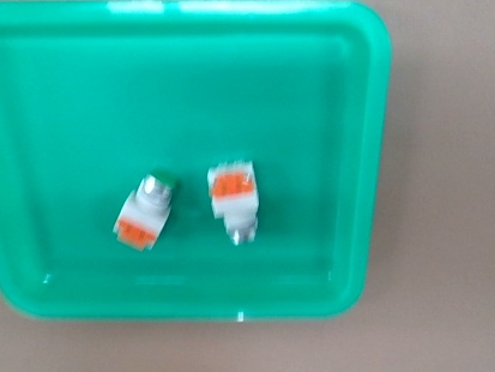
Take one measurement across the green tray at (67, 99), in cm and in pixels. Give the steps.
Actual size ≈ 26.2 cm
Edges: (156, 0), (156, 317)
Apparent size = 317 − 0 = 317 px
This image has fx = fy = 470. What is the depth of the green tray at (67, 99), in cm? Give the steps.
Distance = focal length × actual size ÷ apparent size = 470 × 26.2 ÷ 317 = 38.8 cm
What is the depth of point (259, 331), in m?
0.477
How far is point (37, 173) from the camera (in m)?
0.399
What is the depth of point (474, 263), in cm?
43.8
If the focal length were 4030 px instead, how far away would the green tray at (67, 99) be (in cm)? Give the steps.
Distance = focal length × actual size ÷ apparent size = 4030 × 26.2 ÷ 317 = 333.1 cm
